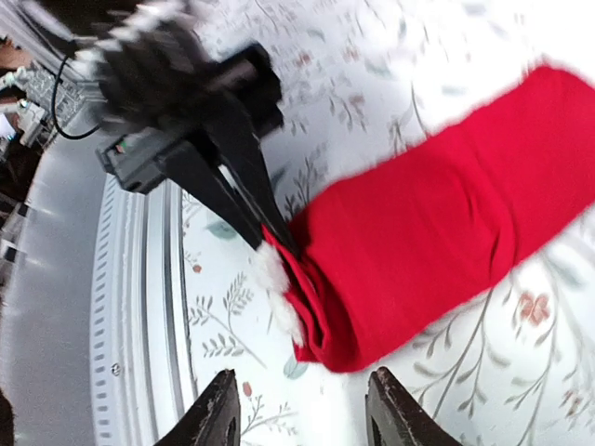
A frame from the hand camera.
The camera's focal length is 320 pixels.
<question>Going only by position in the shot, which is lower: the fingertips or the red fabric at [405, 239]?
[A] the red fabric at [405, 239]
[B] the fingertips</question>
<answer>[B] the fingertips</answer>
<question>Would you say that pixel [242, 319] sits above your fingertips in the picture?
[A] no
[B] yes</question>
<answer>[B] yes</answer>
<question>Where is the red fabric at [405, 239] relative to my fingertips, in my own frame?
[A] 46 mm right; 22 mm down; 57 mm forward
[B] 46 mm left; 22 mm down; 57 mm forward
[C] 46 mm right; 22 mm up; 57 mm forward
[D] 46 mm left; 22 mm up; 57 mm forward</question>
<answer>[C] 46 mm right; 22 mm up; 57 mm forward</answer>
